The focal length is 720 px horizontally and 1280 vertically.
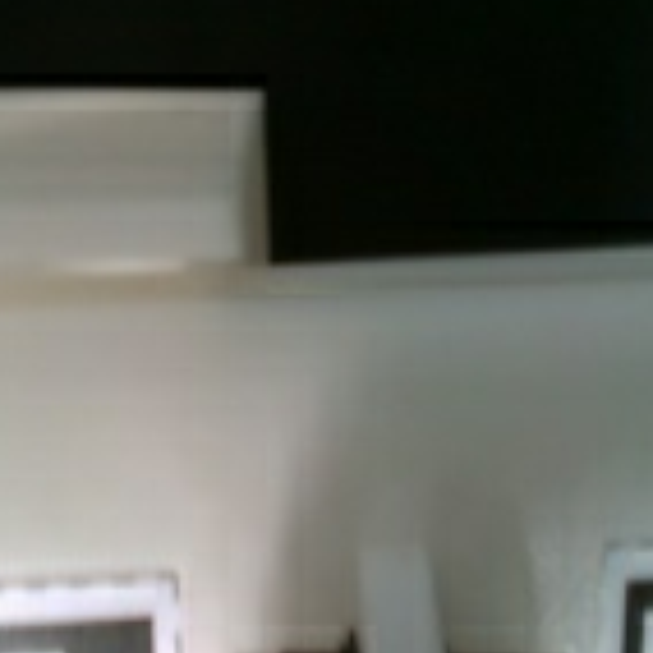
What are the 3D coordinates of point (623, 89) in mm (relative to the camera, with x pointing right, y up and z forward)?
(53, 24, 130)

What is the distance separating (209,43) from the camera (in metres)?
0.127

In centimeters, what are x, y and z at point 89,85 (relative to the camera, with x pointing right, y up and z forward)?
(-4.1, 2.4, 12.8)

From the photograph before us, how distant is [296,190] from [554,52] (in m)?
0.048

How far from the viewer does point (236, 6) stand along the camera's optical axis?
126 millimetres

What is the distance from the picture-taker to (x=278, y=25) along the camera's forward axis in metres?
0.127

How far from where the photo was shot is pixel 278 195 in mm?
131

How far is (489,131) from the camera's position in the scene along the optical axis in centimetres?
13.0

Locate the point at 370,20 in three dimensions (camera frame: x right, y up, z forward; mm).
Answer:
(8, 30, 127)

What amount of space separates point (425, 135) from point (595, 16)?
0.032 m

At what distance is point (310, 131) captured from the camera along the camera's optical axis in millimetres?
130

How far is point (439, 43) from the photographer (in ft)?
0.419

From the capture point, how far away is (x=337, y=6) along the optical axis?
0.126 m

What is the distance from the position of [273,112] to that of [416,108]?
0.025m

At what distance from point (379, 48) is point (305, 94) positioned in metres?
0.014

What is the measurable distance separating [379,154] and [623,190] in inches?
1.78

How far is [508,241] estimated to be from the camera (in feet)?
0.438
